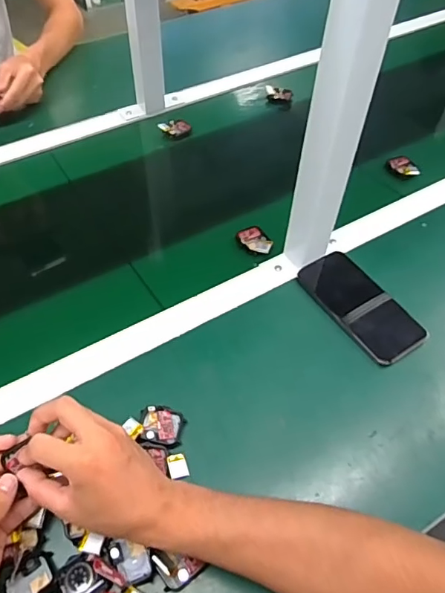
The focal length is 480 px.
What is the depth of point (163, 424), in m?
0.477
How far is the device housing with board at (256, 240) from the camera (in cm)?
65.2
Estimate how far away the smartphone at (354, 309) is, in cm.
58.4
